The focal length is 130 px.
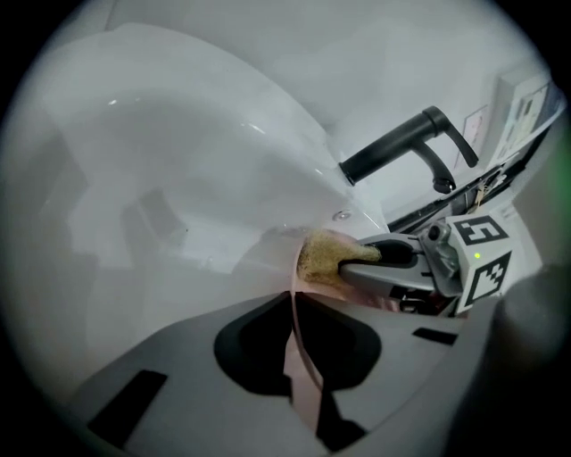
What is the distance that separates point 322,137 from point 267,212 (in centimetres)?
14.1

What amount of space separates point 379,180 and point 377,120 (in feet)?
0.64

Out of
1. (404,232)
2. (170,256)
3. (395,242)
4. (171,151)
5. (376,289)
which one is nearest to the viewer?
(171,151)

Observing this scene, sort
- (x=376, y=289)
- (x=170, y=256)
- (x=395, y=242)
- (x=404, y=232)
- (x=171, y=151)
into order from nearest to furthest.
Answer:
(x=171, y=151), (x=170, y=256), (x=376, y=289), (x=395, y=242), (x=404, y=232)

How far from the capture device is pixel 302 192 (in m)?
0.14

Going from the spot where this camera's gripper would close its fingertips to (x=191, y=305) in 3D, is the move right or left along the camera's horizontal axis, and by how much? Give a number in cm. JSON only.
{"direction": "left", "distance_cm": 9.5}

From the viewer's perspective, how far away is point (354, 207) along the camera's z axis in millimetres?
193

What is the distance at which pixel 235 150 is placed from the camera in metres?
0.08

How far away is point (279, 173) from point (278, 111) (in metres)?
0.07

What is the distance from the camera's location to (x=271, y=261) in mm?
173

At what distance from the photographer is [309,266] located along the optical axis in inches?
5.76

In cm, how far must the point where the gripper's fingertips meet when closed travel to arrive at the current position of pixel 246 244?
7.9

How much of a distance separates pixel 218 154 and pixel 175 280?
11.0 cm

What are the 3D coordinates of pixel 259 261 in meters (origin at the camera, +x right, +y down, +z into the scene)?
(-0.034, 0.041, 0.160)

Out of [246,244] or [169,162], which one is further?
[246,244]

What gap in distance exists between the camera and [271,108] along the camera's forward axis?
9.8 centimetres

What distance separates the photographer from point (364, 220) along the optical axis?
9.42 inches

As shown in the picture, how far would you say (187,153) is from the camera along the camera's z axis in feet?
0.23

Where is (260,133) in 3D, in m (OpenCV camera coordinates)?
(-0.019, -0.066, 0.081)

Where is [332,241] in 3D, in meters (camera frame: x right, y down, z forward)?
(0.052, 0.015, 0.149)

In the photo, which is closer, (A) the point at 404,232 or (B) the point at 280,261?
(B) the point at 280,261

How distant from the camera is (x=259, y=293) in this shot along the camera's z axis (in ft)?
0.49

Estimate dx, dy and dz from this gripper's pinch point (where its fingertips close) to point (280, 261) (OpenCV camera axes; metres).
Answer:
(-0.017, -0.006, 0.073)

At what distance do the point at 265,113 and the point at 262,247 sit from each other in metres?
0.14

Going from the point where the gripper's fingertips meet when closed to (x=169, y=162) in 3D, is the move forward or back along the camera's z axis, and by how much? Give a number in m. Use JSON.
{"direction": "back", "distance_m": 0.043}

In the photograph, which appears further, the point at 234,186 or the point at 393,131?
the point at 393,131

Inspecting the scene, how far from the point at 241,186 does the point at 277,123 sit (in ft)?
0.21
